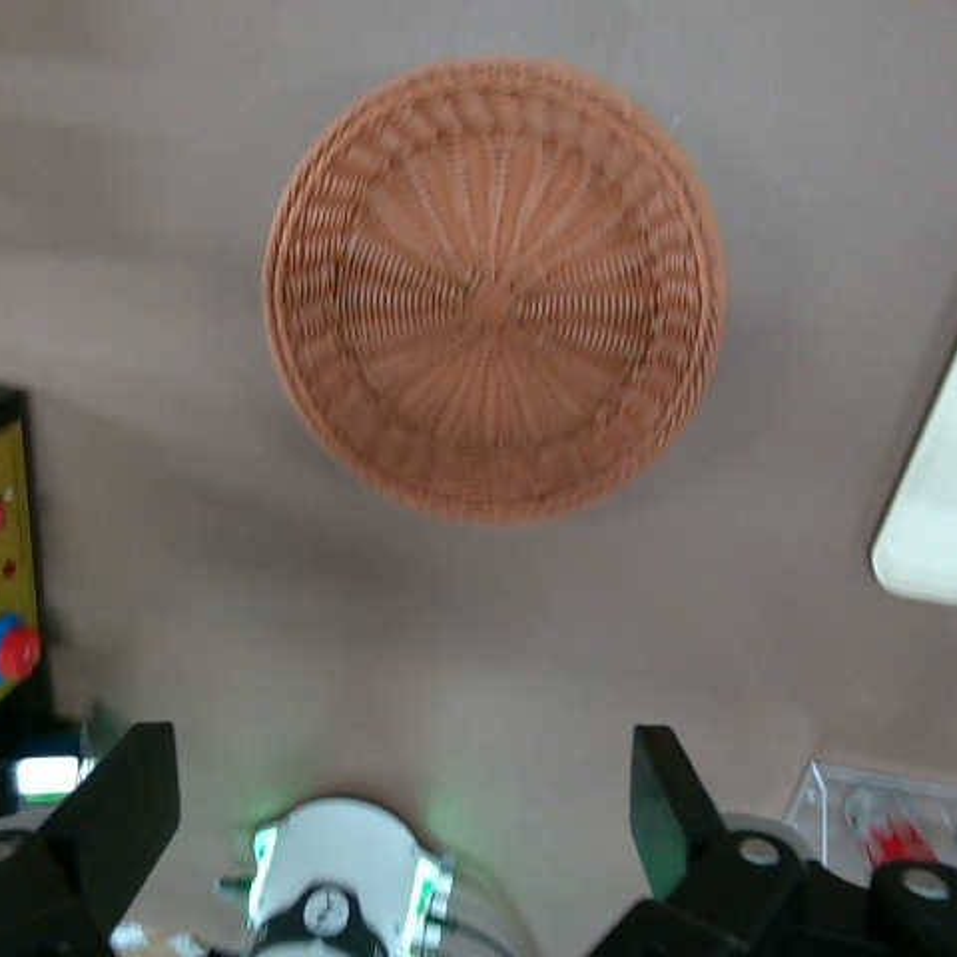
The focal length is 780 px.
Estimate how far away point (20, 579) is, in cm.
64.1
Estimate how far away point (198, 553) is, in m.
0.652
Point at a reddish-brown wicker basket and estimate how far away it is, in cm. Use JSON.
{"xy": [495, 264], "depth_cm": 52.0}
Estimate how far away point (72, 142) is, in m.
0.527
